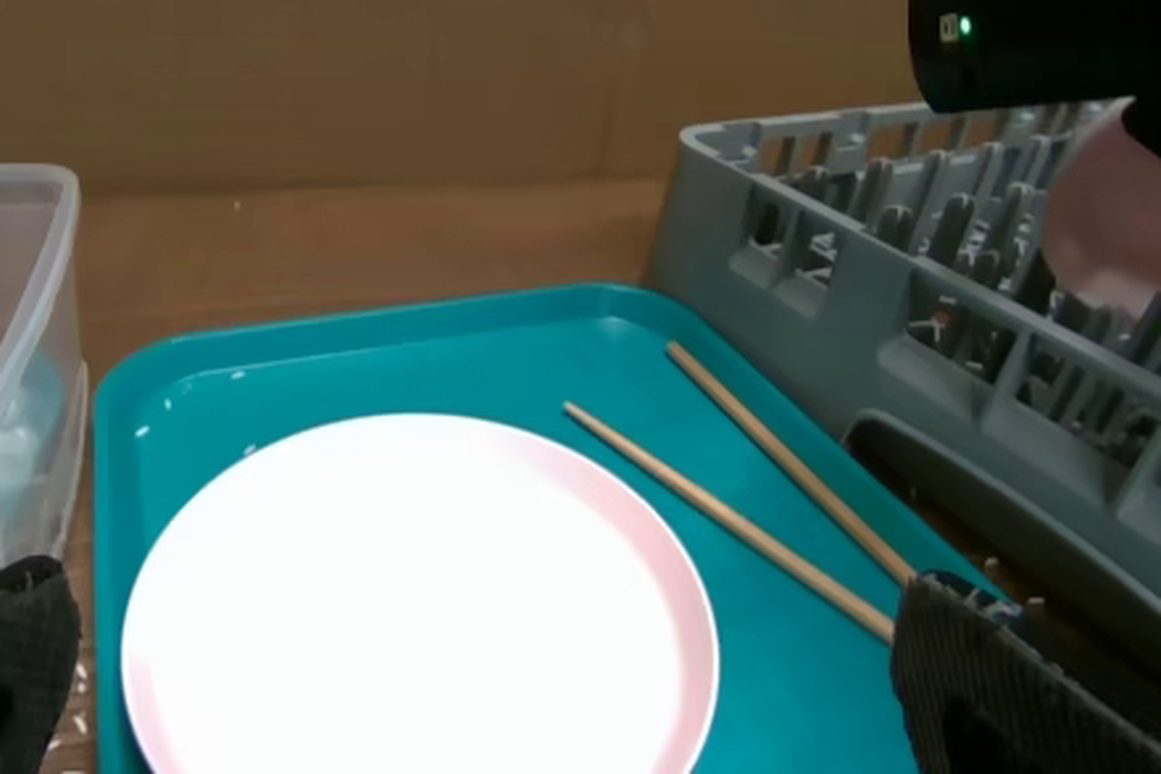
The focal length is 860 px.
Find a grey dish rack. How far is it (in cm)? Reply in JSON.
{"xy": [1109, 435], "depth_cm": 30.6}
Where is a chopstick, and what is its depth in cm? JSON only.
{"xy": [701, 498], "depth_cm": 35.4}
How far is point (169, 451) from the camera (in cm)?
35.8
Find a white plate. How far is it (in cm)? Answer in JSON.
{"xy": [419, 604], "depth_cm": 29.8}
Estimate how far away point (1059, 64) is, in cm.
23.0
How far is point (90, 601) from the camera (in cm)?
29.1
